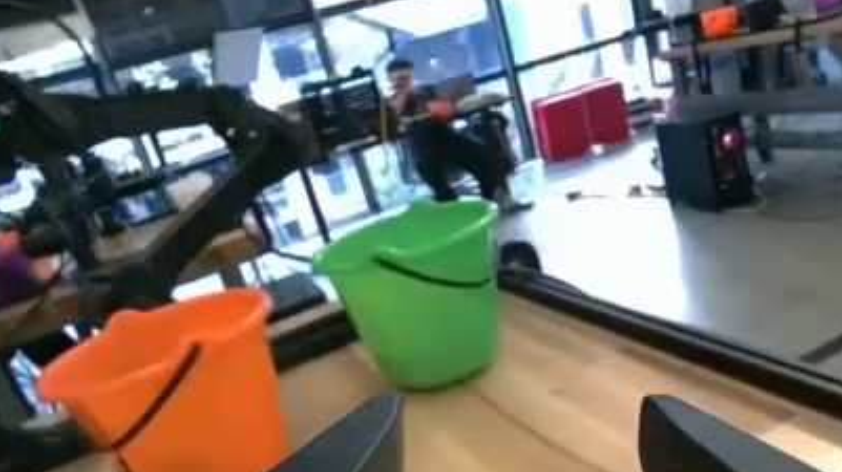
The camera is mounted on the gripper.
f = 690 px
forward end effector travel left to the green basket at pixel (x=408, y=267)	40.6 cm.
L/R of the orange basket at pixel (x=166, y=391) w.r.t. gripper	Left.
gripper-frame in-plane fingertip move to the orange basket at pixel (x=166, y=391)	Left: 20.6 cm, down: 13.7 cm.
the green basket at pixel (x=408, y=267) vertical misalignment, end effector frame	Down: 9.1 cm.
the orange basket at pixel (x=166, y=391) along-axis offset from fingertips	28.8 cm.
